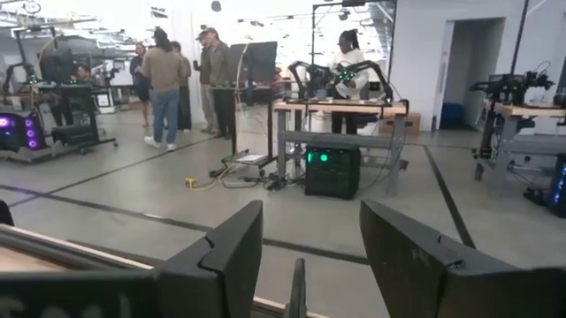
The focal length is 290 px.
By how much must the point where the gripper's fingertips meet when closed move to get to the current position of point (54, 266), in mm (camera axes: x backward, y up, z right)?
(-292, -131, -335)

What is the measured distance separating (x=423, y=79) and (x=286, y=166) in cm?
367.1

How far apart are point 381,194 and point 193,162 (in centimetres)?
241.8

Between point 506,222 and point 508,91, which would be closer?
point 506,222

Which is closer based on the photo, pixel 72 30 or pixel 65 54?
pixel 65 54

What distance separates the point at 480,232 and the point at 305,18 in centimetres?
361.4

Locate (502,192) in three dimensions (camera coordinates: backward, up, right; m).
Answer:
(-2.784, -0.312, 2.148)

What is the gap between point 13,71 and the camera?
155.00 inches

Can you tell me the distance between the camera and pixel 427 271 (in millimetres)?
63

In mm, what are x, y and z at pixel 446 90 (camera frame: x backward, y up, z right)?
(-5708, 1400, 3256)

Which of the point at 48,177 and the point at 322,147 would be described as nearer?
the point at 322,147

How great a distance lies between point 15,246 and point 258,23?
4.67 meters

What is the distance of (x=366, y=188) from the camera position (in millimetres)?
2943

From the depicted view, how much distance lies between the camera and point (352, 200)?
107.19 inches

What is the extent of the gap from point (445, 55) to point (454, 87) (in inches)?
29.95

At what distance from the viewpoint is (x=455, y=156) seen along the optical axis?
403.4 cm

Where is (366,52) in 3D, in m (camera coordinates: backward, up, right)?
(-3.818, 1.442, 1.107)

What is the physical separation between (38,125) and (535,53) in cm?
599.2

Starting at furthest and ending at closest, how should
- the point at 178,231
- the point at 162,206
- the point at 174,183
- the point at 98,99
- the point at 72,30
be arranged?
the point at 98,99 → the point at 72,30 → the point at 174,183 → the point at 162,206 → the point at 178,231

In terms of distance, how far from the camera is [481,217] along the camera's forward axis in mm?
2353

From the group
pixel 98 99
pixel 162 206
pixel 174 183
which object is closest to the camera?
pixel 162 206

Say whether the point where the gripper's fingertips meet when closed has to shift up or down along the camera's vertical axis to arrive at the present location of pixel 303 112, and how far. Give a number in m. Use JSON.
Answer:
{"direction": "up", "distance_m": 0.519}

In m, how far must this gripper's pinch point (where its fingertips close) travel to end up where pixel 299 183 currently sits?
3.02

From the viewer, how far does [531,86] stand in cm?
255.7

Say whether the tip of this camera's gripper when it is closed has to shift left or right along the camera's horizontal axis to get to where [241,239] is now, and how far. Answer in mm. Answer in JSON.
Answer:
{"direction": "left", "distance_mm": 21}

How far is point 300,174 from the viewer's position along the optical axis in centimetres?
317.9

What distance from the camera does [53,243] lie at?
0.43 meters
